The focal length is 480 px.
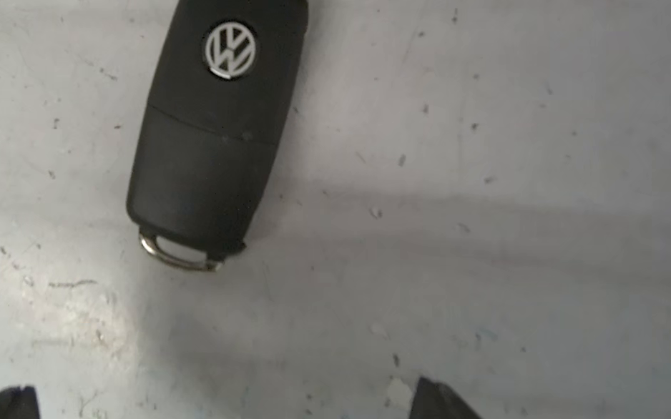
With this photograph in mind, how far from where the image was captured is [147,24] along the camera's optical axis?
4.71 inches

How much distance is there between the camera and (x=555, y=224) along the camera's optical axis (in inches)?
5.24

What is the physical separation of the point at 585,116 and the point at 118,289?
0.125 m

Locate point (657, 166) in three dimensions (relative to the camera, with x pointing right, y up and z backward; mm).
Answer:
(74, 11, -134)

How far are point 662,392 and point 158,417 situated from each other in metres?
0.122

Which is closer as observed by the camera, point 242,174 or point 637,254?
point 242,174

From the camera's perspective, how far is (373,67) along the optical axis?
126 millimetres

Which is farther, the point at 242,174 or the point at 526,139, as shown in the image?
the point at 526,139

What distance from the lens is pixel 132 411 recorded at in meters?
0.128

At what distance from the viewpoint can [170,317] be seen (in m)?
0.127

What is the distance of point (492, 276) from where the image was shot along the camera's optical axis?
13.3 cm

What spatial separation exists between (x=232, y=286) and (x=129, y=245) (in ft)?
0.098

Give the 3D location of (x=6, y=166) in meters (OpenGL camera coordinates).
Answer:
(-0.092, 0.010, -0.118)

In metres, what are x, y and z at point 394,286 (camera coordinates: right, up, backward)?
(0.013, -0.017, -0.131)

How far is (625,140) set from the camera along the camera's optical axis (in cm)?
13.3

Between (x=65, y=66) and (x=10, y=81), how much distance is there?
17mm

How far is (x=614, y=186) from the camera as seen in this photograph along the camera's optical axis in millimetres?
134

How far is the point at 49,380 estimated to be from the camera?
0.410ft

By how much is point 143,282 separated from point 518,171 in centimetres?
9.9

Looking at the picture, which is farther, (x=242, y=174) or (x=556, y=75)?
(x=556, y=75)

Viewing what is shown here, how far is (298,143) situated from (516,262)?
0.059 meters
